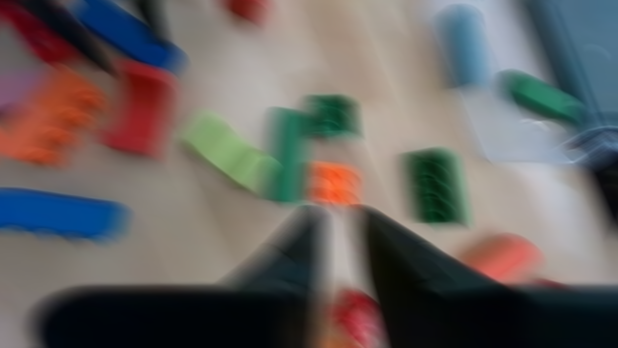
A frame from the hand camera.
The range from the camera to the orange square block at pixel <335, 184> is 0.252m.
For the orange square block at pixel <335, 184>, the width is 0.035m.
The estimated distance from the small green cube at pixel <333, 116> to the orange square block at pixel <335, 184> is 0.057m.
